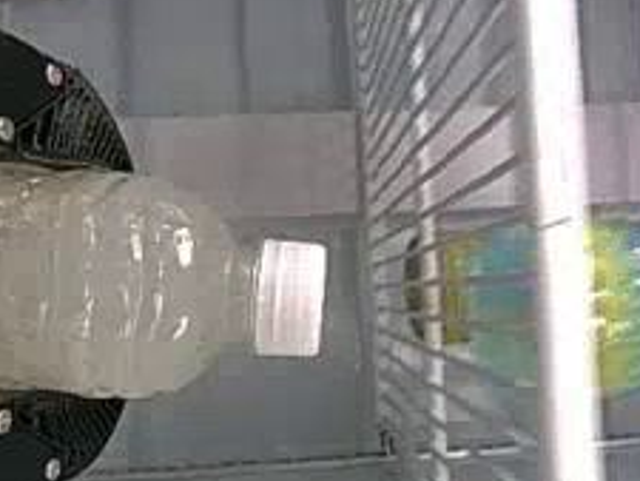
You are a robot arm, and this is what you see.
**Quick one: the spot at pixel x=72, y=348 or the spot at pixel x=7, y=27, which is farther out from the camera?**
the spot at pixel x=7, y=27

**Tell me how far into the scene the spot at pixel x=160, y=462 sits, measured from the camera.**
493mm

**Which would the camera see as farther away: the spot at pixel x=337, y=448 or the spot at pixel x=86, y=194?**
the spot at pixel x=337, y=448

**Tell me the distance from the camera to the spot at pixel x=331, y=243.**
514mm

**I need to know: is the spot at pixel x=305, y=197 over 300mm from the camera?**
yes

